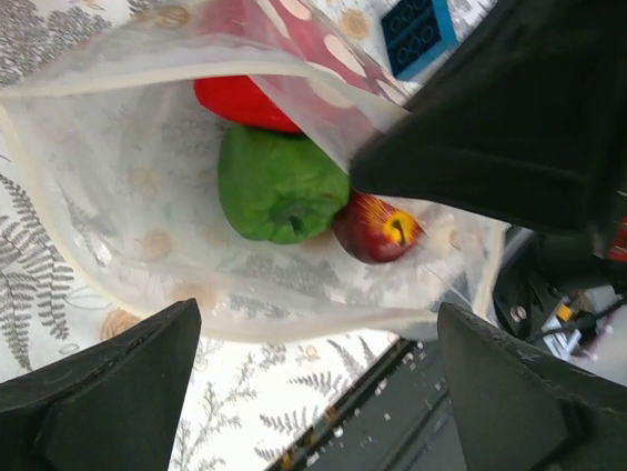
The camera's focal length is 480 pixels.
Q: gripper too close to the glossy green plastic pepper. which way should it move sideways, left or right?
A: right
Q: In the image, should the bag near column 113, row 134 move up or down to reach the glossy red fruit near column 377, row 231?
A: down
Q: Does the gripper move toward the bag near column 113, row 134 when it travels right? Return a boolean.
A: false
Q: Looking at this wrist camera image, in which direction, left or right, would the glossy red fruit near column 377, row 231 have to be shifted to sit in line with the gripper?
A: left
